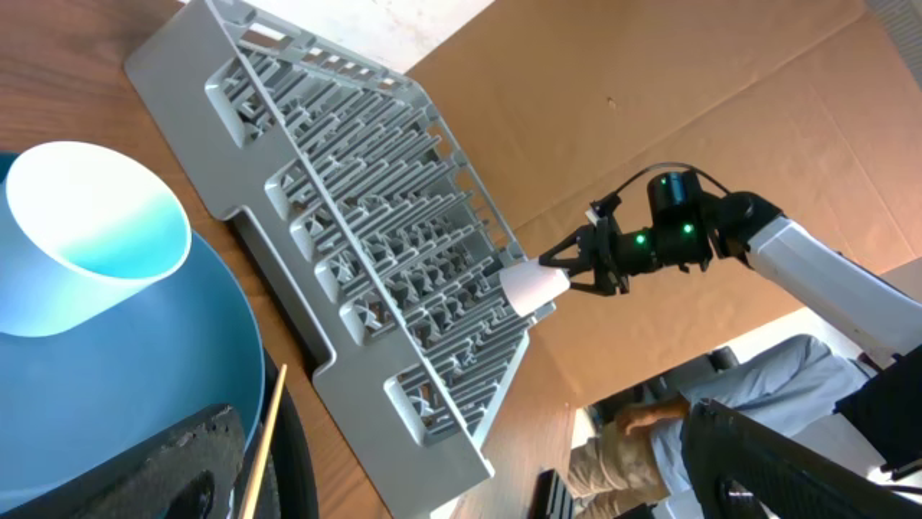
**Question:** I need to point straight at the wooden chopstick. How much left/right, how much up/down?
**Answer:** 12.9 centimeters left; 17.8 centimeters down

